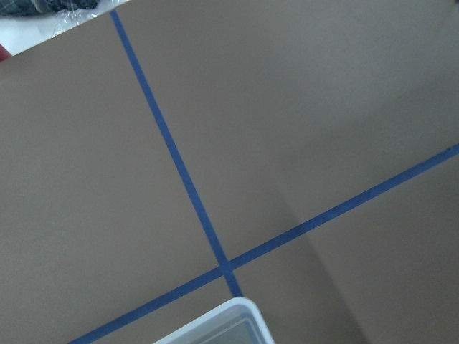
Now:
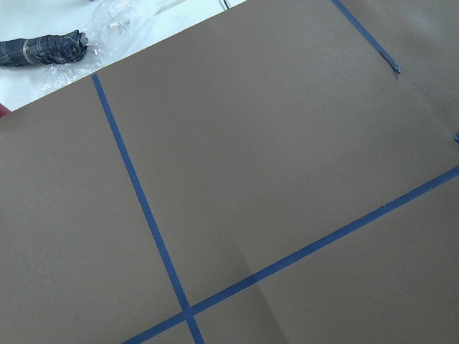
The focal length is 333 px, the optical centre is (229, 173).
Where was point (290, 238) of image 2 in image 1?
[343, 183]
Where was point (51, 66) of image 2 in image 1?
[62, 12]
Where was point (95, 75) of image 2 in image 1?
[114, 12]
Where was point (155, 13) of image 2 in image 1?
out of view
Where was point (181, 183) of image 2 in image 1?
[214, 126]
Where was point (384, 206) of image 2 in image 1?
[453, 148]
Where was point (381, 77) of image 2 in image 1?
[441, 9]
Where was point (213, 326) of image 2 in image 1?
[256, 281]
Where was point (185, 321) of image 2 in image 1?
[223, 276]
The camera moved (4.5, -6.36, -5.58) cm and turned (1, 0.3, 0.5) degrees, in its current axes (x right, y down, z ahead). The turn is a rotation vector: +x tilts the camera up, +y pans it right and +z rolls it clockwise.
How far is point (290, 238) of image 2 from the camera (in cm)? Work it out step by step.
Match in image 1: (343, 183)
Lens distortion: small
Without the rotation = (343, 183) rotated by (-1, -0.3, -0.5) degrees = (341, 188)
Parallax in x = 341 - 290 = 51 px
Pixels from centre = 341 - 229 = 112 px
Depth = (focal length · move right - pixels from centre · move ahead) / parallax = (333 · 4.5 - 112 · (-5.58)) / 51 = (1498.5 - (-624.96)) / 51 = 2123.46 / 51 = 41.6 cm
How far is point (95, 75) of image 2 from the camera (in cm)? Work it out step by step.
Match in image 1: (114, 12)
Lens distortion: small
Without the rotation = (114, 12) rotated by (-1, -0.3, -0.5) degrees = (112, 20)
Parallax in y = 20 - 75 = -55 px
Pixels from centre = 20 - 173 = -153 px
Depth = (focal length · move down - pixels from centre · move ahead) / parallax = (333 · (-6.36) - (-153) · (-5.58)) / (-55) = (-2117.88 - 853.74) / (-55) = -2971.62 / (-55) = 54.0 cm
